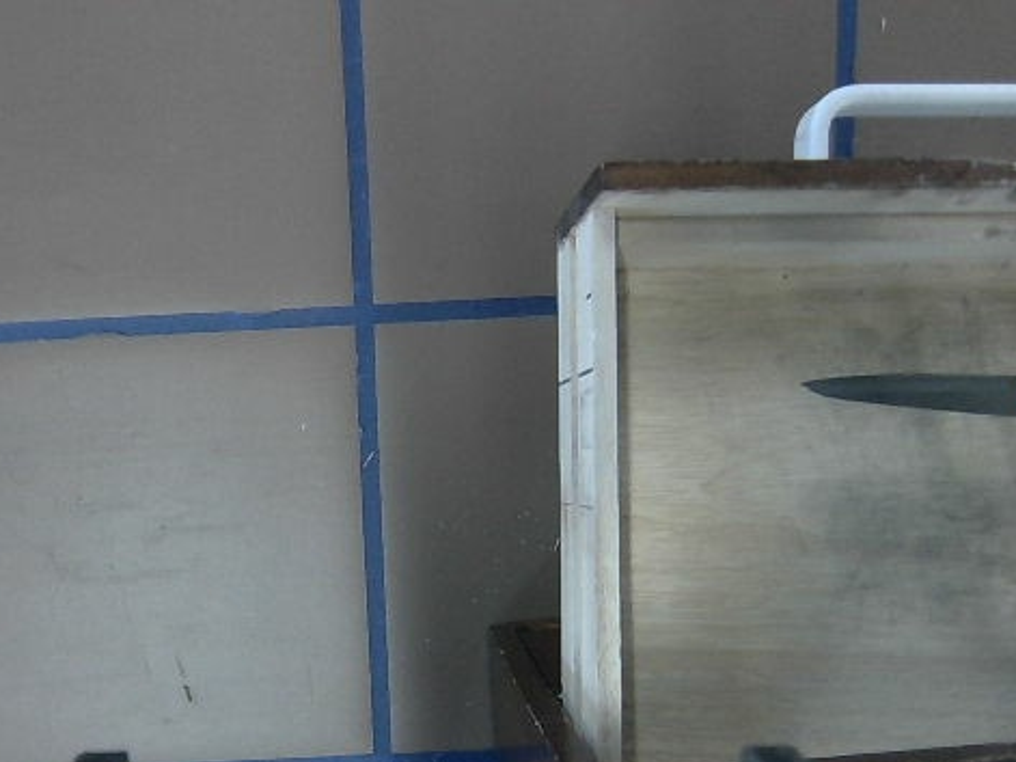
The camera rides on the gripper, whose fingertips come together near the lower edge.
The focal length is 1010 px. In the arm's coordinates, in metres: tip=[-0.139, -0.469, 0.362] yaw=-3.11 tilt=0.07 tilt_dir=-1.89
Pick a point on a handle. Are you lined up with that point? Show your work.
Handle: pixel (866, 98)
Going straight down, the gripper lands at: (385, 489)
Error right in the picture ≈ 0.170 m
Error up in the picture ≈ 0.153 m
Picture right, in the arm's axes = (cos(yaw), sin(yaw)) = (cos(-3.11), sin(-3.11)) = (-1.000, -0.032)
Picture up, in the arm's axes = (-sin(yaw), cos(yaw)) = (0.032, -1.000)
Move = error right * picture right + error up * picture up = 0.170 * (-1.000, -0.032) + 0.153 * (0.032, -1.000) = (-0.165, -0.158) m
Target = tip + move = (-0.139, -0.469) + (-0.165, -0.158) = (-0.304, -0.627) m
Distance to move = sqrt((-0.165)^2 + (-0.158)^2) = 0.228 m
Lined up (within 0.02 m)? 0.228 >= 0.02, so no
